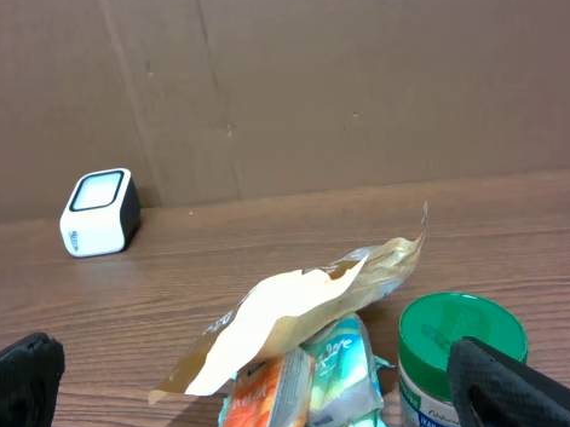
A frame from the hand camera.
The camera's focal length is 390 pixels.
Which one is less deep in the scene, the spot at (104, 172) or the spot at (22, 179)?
The spot at (104, 172)
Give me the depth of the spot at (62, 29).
Around 565 millimeters
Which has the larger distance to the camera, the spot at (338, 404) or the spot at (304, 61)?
The spot at (304, 61)
